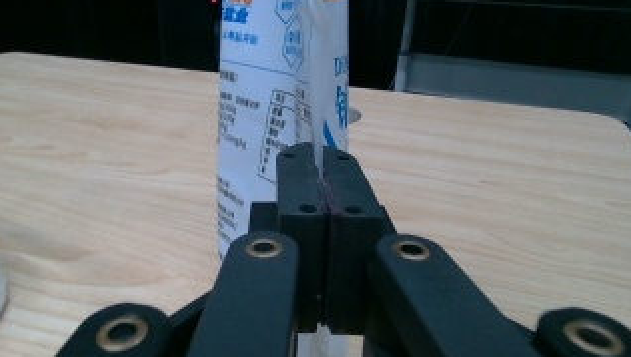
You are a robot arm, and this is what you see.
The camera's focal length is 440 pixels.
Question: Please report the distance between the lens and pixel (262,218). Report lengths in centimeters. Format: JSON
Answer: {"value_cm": 9.3}

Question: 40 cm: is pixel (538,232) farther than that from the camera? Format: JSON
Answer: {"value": false}

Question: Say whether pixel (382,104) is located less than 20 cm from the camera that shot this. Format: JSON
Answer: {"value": false}

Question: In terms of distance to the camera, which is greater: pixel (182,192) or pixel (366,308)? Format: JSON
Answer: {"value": "pixel (182,192)"}

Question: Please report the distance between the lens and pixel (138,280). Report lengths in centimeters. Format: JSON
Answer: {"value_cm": 21.9}

